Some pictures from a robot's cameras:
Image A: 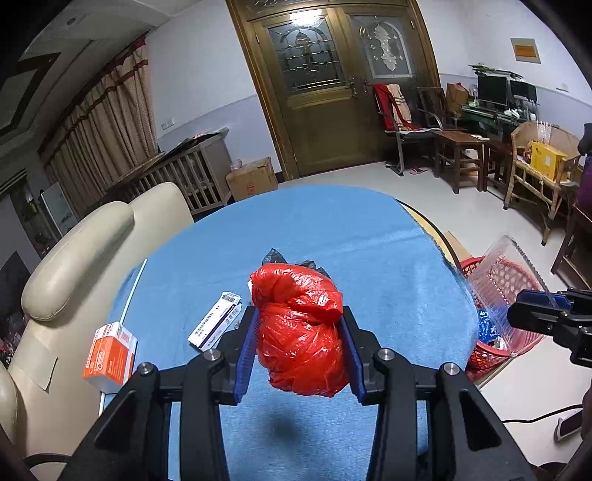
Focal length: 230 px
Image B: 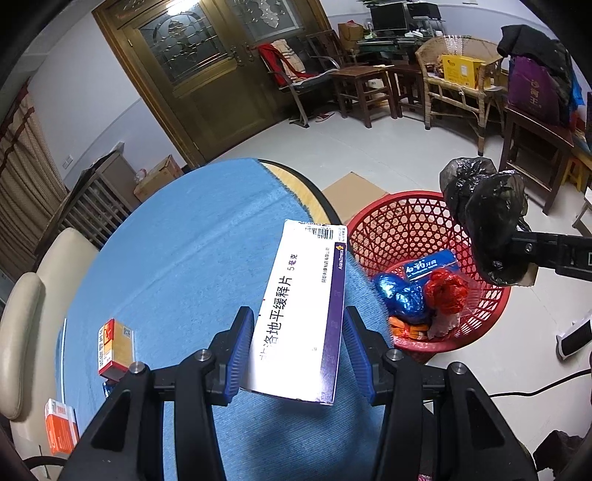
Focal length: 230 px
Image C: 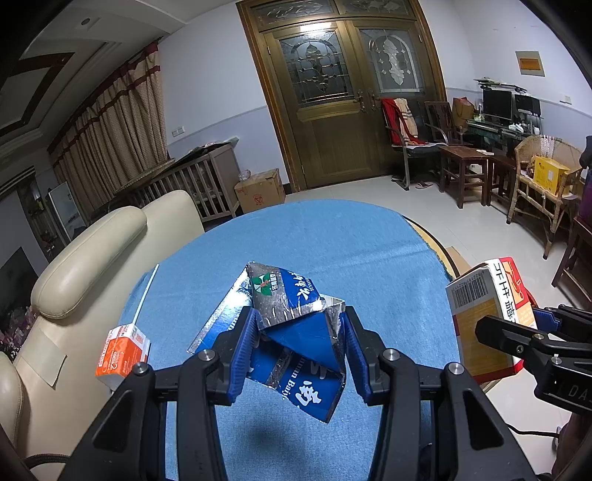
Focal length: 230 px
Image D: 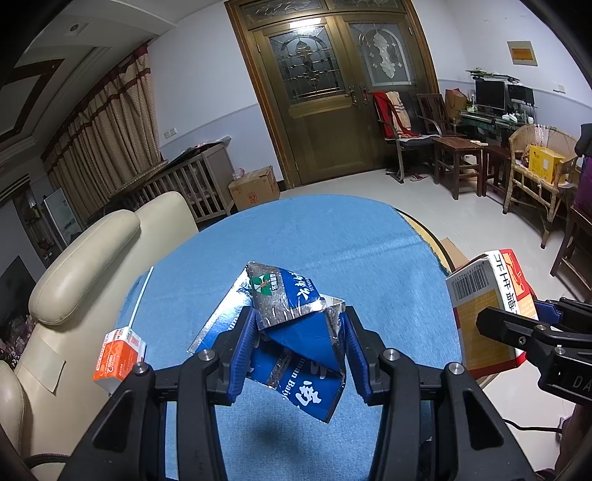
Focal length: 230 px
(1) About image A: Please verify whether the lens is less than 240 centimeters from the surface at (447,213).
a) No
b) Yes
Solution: b
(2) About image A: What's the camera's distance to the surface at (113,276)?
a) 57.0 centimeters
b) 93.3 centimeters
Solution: a
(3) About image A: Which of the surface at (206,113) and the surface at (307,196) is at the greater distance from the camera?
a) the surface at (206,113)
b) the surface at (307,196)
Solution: a
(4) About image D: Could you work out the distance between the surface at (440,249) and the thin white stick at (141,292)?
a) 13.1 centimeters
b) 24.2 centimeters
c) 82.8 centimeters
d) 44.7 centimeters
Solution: c
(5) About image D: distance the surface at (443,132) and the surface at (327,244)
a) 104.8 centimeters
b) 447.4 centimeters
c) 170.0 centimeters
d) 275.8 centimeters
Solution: d
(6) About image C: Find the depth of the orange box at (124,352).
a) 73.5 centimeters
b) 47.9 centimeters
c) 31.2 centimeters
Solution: c
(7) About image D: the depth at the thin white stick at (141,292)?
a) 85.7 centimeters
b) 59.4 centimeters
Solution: b
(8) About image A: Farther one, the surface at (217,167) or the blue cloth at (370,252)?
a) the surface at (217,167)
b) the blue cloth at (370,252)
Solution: a
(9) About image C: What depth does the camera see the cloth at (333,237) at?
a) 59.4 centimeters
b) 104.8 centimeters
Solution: a
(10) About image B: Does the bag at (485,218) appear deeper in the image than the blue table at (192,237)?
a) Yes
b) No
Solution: b
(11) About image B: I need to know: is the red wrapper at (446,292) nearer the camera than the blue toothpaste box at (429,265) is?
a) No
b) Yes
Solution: b
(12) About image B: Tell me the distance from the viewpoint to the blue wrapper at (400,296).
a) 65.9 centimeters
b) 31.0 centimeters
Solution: b
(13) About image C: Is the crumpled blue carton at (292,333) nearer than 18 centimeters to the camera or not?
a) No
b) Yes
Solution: b
